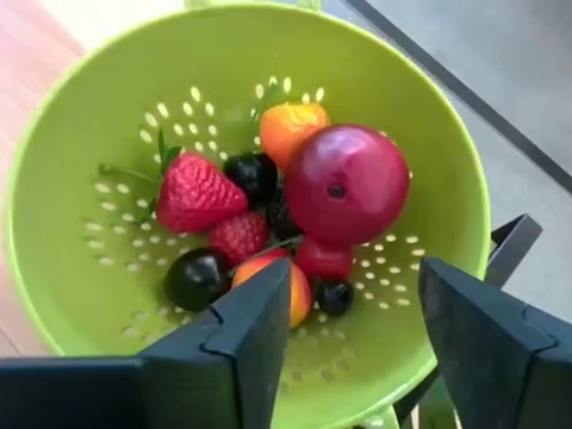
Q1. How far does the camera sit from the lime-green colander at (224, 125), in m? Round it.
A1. Estimated at 0.17 m.

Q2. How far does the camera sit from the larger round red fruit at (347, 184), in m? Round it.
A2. Estimated at 0.13 m.

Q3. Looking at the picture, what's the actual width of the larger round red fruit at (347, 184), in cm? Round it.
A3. 5 cm or so.

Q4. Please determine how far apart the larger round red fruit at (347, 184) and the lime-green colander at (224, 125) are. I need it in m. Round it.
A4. Roughly 0.07 m in a straight line.

